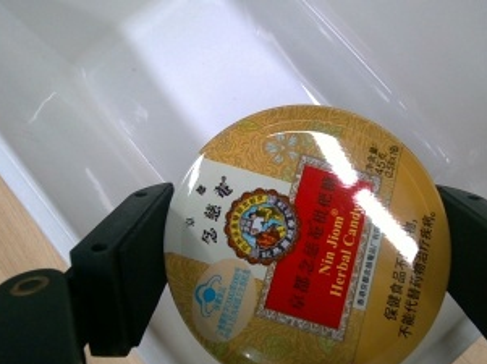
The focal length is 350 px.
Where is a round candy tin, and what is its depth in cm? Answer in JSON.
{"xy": [308, 233], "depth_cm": 8.3}
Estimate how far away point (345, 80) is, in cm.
23.2
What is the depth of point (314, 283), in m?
0.082
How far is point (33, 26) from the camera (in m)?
0.189
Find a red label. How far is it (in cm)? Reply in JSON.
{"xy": [313, 275], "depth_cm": 8.2}
